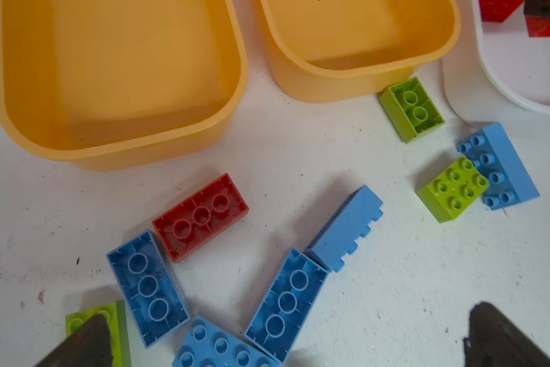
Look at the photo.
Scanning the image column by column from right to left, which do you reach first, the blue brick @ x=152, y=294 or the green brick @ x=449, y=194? The green brick
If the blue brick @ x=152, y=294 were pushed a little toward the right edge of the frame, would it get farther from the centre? No
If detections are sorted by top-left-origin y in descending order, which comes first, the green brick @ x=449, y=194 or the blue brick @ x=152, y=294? The blue brick
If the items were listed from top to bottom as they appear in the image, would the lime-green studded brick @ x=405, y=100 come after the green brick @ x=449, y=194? No
